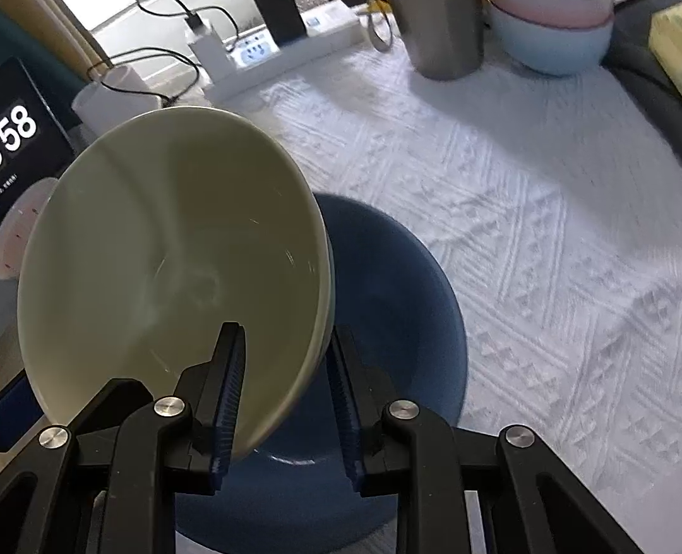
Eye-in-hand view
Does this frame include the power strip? Yes
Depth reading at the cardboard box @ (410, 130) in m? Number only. Can't see any cardboard box
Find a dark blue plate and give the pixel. (402, 292)
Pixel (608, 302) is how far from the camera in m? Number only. 0.197
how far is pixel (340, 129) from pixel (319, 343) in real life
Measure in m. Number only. 0.260
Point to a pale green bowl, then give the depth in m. (162, 248), 0.155 m
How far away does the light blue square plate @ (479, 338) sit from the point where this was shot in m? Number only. No light blue square plate in this image
